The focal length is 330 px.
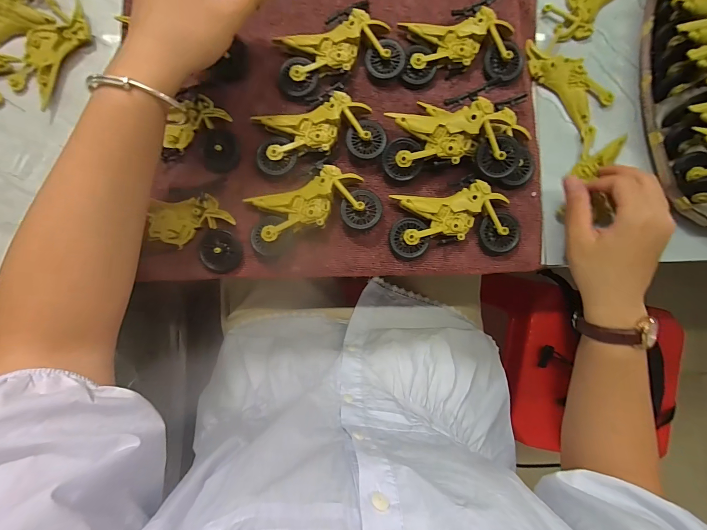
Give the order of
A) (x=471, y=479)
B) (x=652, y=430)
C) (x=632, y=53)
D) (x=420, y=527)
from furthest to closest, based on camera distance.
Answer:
(x=632, y=53), (x=652, y=430), (x=471, y=479), (x=420, y=527)

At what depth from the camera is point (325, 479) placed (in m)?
0.221

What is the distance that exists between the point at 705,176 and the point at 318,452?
1.340ft

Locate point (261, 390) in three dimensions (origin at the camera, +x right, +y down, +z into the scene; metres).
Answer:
(-0.108, 0.148, 0.395)

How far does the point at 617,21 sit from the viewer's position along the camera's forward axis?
0.326 m

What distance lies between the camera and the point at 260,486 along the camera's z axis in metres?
0.205

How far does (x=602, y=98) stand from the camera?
0.319 meters

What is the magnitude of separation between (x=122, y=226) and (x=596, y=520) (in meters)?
0.395

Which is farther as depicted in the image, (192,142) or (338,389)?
(338,389)

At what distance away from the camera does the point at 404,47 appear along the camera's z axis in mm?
310

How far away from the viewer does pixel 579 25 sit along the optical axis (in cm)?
31.9

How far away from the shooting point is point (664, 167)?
30.4cm

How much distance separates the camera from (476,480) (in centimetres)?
23.6

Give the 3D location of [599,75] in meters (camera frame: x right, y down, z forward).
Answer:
(0.247, -0.190, 0.328)

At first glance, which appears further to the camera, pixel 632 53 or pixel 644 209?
pixel 632 53

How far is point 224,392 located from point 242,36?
404mm

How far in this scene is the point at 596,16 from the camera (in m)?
0.327

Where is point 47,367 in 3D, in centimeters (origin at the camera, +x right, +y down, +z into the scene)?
(-18.3, 6.2, 20.5)

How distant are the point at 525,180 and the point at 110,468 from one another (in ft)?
1.194

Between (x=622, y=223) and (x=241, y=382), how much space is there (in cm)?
42.7

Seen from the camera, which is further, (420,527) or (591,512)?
(591,512)

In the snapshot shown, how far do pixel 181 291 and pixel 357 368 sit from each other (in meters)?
0.354

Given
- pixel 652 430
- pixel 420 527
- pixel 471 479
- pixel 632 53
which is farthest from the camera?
pixel 632 53
